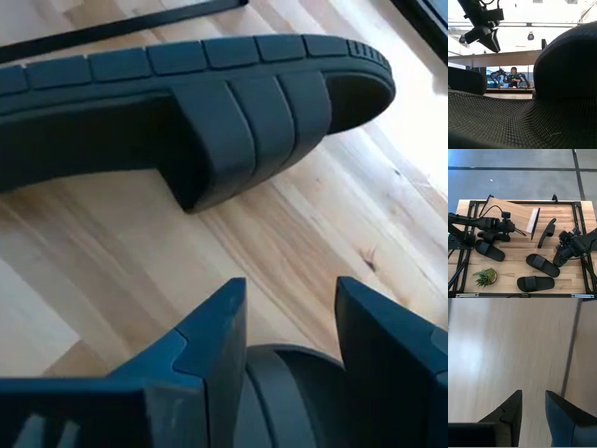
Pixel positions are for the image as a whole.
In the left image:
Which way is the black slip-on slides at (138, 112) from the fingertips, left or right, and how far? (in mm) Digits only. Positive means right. -66
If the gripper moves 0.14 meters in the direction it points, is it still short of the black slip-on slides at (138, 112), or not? Nope
